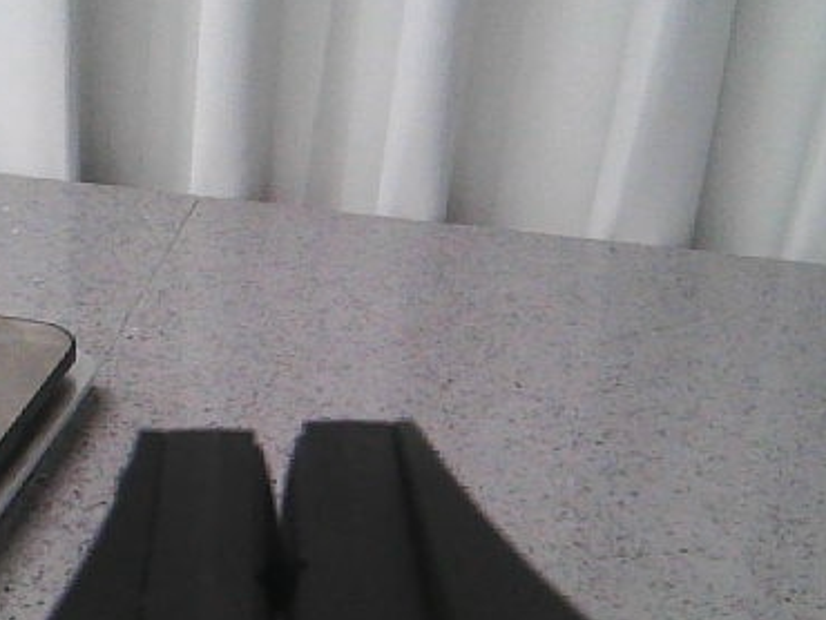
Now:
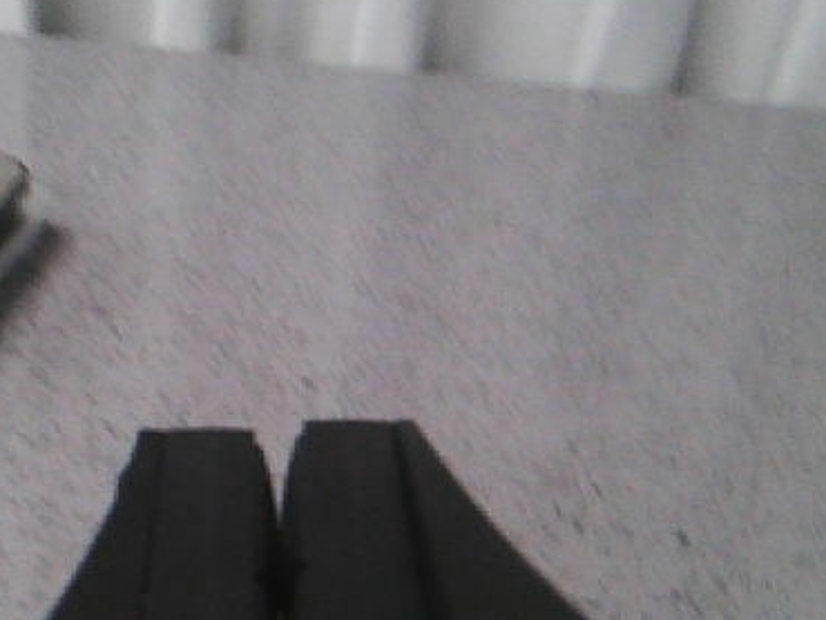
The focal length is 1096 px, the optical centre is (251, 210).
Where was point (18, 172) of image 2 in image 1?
[67, 343]
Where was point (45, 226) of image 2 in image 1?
[90, 391]
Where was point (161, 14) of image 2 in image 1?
[197, 162]
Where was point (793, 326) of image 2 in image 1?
[806, 506]
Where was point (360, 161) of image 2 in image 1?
[387, 320]
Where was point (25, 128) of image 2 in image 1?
[69, 282]
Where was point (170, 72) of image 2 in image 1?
[205, 221]
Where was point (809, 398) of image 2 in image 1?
[821, 584]
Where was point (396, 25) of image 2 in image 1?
[421, 178]
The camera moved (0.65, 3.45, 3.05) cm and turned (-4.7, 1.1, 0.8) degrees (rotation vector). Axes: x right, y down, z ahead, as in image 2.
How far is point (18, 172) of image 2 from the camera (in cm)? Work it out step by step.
Match in image 1: (67, 343)
Lens distortion: small
Corrected for the turn = (67, 343) rotated by (4.7, -1.1, -0.8) degrees = (48, 255)
Parallax in y = 255 - 172 = 83 px
Pixels from centre = 255 - 210 = 45 px
Depth = (focal length * move down - pixels from centre * move ahead) / parallax = (1096 * 3.45 - 45 * 3.05) / 83 = (3781.2 - 137.25) / 83 = 3643.95 / 83 = 43.9 cm
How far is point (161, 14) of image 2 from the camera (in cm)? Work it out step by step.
Match in image 1: (197, 162)
Lens distortion: small
Corrected for the turn = (197, 162) rotated by (4.7, -1.1, -0.8) degrees = (174, 72)
Parallax in y = 72 - 14 = 58 px
Pixels from centre = 72 - 210 = -138 px
Depth = (focal length * move down - pixels from centre * move ahead) / parallax = (1096 * 3.45 - (-138) * 3.05) / 58 = (3781.2 - (-420.9)) / 58 = 4202.1 / 58 = 72.5 cm
